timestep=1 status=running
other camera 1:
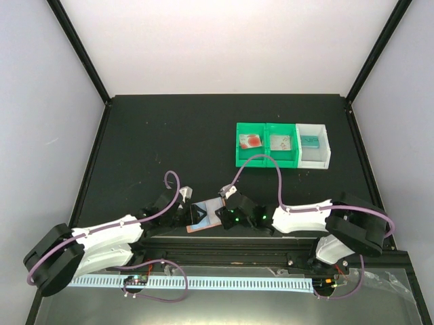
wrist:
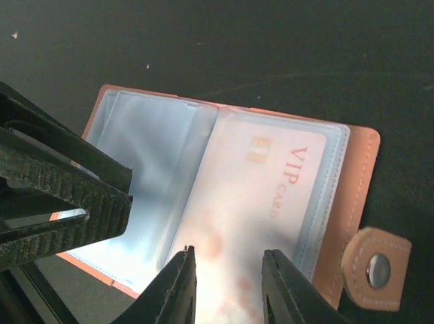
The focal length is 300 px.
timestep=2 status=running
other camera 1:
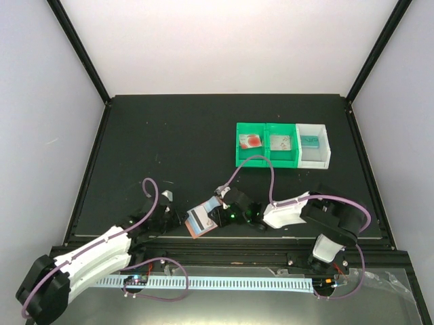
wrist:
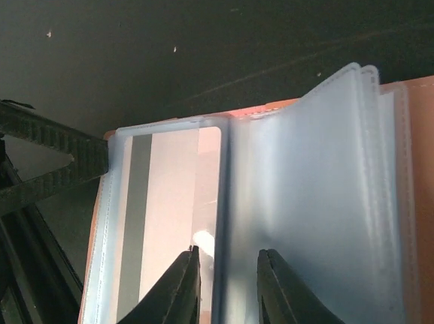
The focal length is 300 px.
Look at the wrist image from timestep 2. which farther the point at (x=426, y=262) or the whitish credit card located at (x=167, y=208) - The whitish credit card located at (x=167, y=208).
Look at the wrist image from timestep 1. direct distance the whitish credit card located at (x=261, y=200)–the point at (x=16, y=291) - 17 centimetres.
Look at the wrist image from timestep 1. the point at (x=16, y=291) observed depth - 18 centimetres.
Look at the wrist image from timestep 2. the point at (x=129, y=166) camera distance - 14 centimetres.
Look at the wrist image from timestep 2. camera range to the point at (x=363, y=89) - 9 centimetres.
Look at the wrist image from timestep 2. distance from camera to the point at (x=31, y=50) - 26 centimetres.
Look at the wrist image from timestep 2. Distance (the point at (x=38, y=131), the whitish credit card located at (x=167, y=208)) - 6 centimetres.
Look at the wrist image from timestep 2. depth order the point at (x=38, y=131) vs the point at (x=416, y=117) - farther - The point at (x=38, y=131).
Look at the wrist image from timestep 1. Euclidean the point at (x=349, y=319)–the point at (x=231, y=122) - 9 centimetres.
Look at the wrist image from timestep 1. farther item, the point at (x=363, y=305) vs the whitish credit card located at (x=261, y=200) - The whitish credit card located at (x=261, y=200).
